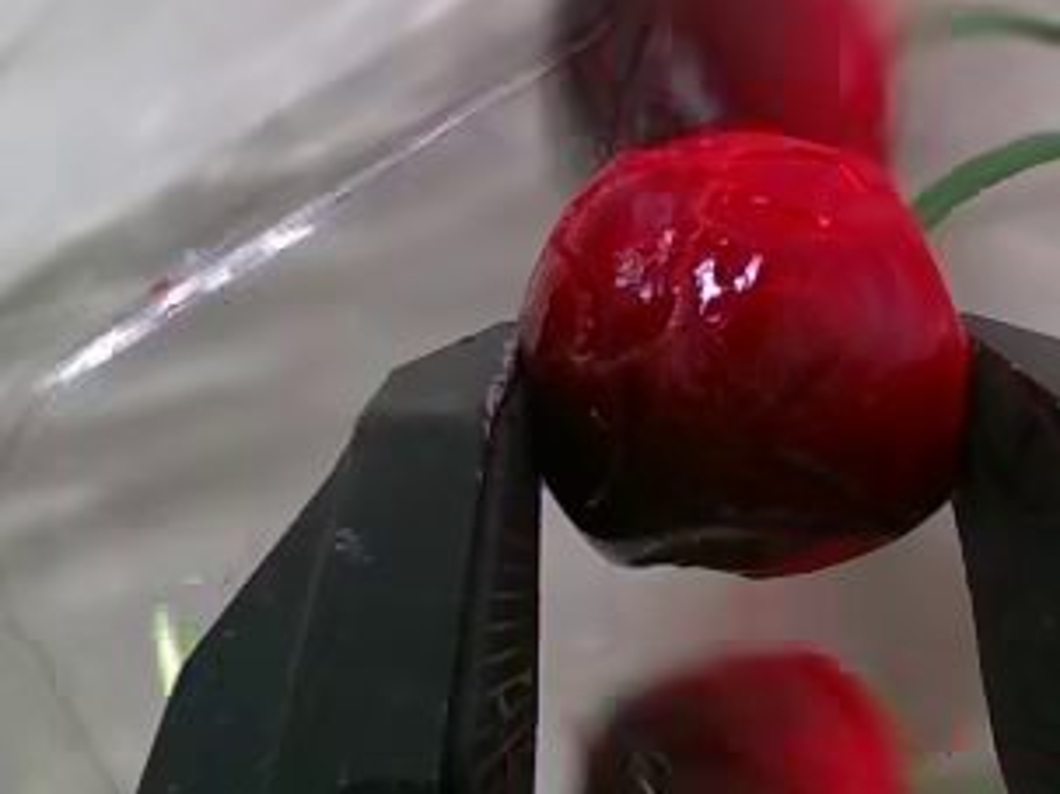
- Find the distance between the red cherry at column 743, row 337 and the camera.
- 8 cm
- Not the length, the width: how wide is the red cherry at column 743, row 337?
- 3 cm
